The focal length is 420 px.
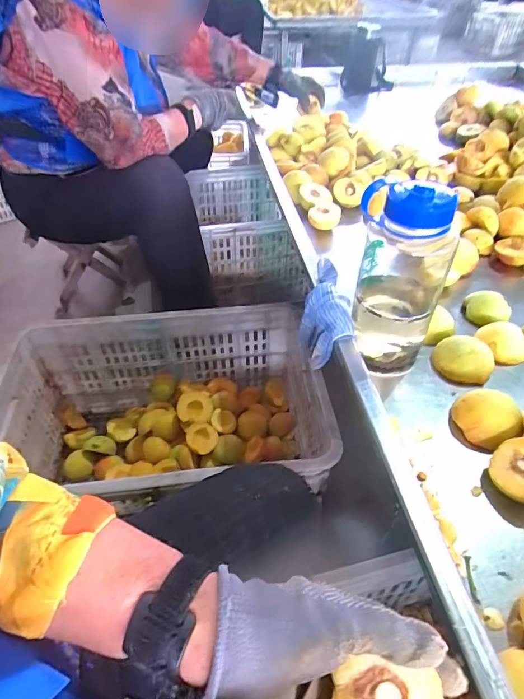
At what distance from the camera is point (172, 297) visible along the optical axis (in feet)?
3.82

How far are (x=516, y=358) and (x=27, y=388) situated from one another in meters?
0.77

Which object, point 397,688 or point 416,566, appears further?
point 416,566

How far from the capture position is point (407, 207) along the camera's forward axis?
38.7 cm

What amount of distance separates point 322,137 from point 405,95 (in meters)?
0.66

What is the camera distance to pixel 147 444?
80.2 cm

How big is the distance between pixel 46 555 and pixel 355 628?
180 millimetres

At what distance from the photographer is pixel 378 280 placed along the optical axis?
50.5cm

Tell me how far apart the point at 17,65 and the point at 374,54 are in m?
1.01

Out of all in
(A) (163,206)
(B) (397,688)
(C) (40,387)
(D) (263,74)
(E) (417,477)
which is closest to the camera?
(B) (397,688)

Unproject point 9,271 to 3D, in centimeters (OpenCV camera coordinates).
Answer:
(-84.0, -26.0, 138.9)

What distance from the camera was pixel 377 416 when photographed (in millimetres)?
413

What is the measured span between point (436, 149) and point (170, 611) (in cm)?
117.7

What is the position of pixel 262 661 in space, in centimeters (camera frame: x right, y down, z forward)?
(0.0, 16.4, 22.0)

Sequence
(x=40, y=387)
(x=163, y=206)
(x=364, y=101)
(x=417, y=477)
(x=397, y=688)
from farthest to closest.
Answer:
(x=364, y=101) > (x=163, y=206) > (x=40, y=387) > (x=417, y=477) > (x=397, y=688)

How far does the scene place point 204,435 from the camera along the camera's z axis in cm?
78.0

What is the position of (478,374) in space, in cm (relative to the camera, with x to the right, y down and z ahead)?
(24.9, 2.9, 48.0)

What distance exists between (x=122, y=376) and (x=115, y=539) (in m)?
0.65

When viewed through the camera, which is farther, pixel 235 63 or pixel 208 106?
pixel 235 63

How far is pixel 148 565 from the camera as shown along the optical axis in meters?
0.25

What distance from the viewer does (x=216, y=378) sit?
91.1cm

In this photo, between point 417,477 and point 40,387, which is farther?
point 40,387

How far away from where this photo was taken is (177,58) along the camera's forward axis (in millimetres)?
972
